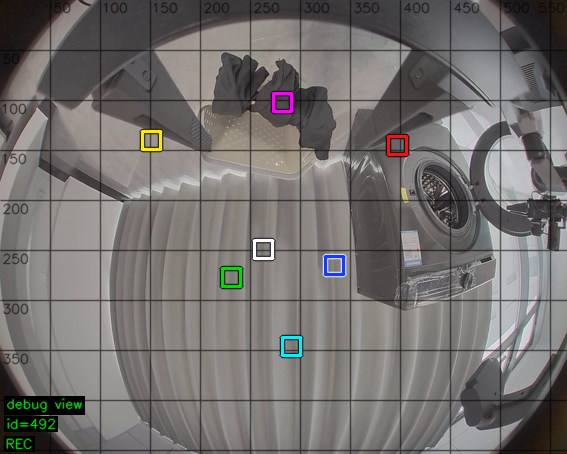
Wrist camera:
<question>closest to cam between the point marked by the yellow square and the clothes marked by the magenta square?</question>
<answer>clothes marked by the magenta square</answer>
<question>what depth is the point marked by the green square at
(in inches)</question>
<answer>34.9</answer>
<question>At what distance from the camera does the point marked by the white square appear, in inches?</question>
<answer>36.2</answer>
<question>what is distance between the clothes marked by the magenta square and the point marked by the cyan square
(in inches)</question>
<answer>42.3</answer>
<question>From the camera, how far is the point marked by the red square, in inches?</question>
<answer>18.7</answer>
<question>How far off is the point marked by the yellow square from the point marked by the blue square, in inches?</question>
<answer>52.6</answer>
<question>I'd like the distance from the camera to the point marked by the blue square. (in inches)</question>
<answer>33.5</answer>
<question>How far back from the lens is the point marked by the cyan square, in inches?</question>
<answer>29.3</answer>
